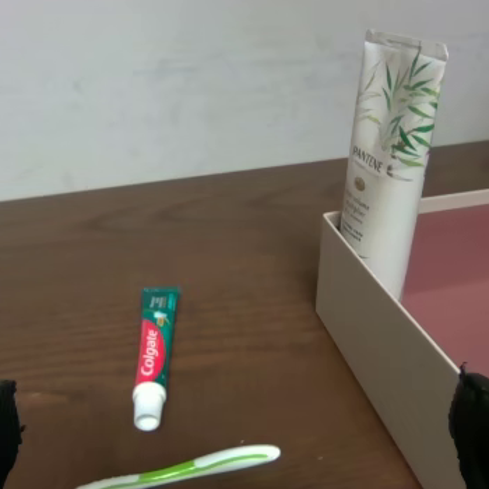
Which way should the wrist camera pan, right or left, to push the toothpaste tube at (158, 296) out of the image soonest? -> right
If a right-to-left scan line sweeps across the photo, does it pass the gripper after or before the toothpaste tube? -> before
